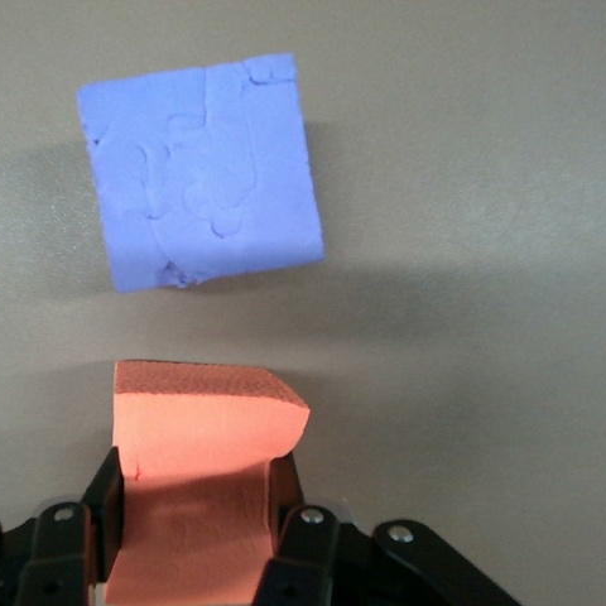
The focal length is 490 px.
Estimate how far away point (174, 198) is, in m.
0.136
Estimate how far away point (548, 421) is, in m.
0.210
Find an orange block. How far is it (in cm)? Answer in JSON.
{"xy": [200, 429], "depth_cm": 14.3}
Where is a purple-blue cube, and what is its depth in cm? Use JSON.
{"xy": [197, 148], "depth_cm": 13.6}
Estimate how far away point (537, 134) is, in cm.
20.0
